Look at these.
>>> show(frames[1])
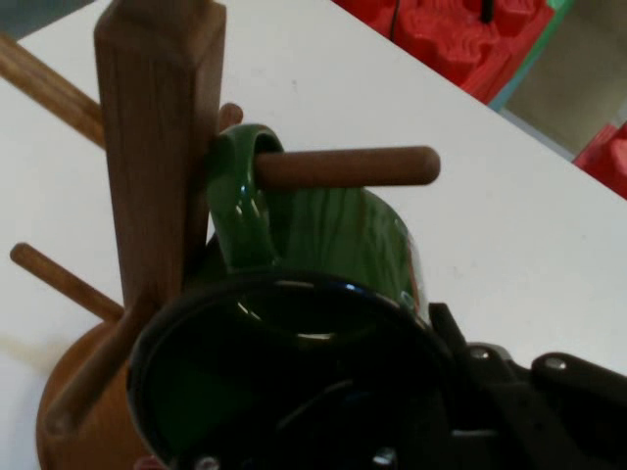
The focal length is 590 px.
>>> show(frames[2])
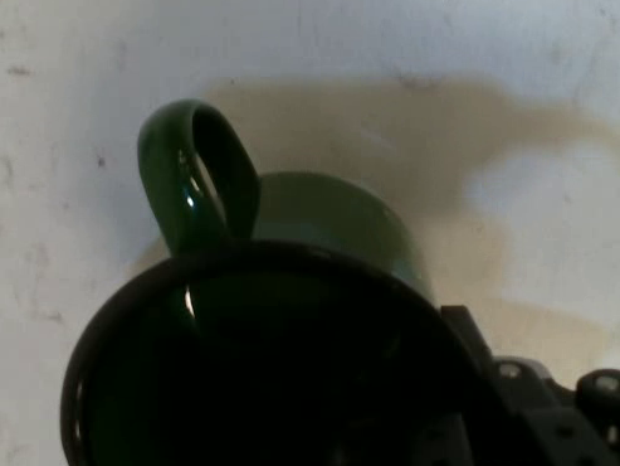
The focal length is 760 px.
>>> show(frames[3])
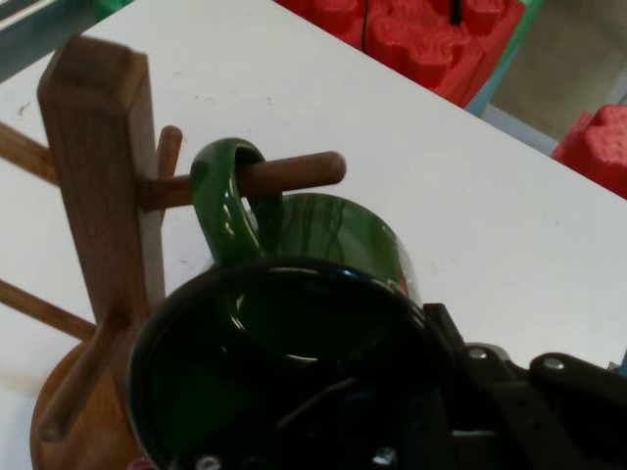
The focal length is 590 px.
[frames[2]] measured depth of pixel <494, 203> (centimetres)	23
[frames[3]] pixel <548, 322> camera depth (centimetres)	51
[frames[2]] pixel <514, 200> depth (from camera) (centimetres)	23
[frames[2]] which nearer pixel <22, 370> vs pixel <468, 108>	pixel <468, 108>
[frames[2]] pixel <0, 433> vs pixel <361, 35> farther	pixel <0, 433>
